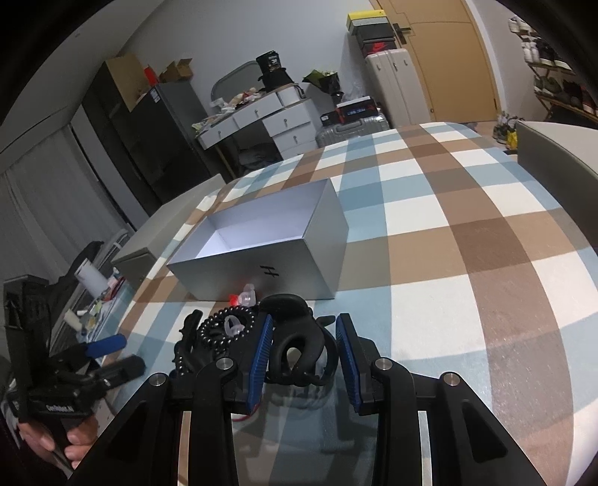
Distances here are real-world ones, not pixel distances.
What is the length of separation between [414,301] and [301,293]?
0.306 ft

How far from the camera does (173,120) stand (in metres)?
1.483

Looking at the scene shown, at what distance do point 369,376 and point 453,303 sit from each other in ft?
0.347

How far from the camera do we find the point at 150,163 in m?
1.864

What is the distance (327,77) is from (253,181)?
4.675 ft

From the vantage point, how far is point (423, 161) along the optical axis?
0.301 metres

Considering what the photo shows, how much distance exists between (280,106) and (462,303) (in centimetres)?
170.3

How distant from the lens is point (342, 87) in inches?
60.93

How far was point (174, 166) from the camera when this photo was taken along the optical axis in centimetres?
184.2

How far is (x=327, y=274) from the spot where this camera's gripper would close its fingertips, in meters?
0.060

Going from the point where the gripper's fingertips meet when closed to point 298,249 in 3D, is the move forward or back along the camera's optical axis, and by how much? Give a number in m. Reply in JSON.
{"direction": "forward", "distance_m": 0.032}

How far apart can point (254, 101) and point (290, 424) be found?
1828mm

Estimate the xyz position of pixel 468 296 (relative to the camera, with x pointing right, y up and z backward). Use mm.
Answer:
(116, -26, -134)

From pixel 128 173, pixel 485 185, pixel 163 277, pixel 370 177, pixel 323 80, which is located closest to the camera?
pixel 485 185

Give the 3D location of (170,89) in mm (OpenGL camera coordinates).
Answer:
(-1224, 1544, -1391)

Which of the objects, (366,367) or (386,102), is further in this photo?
(386,102)

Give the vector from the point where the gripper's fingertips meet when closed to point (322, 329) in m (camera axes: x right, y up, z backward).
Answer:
(0.008, -0.001, 0.007)

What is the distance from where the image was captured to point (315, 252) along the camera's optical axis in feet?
0.542

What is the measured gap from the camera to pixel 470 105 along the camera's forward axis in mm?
1315

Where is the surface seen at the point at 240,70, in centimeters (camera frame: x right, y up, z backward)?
(-58.0, 169.6, -147.7)

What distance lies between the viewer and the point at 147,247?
45.2cm

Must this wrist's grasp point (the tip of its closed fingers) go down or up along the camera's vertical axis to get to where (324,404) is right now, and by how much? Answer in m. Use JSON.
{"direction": "down", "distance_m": 0.055}

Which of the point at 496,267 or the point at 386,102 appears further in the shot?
the point at 386,102

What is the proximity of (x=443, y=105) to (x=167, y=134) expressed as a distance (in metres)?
2.490

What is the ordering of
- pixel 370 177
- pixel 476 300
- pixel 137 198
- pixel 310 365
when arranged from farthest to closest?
pixel 137 198, pixel 370 177, pixel 476 300, pixel 310 365

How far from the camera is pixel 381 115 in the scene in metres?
1.152

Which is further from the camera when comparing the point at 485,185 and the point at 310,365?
the point at 485,185
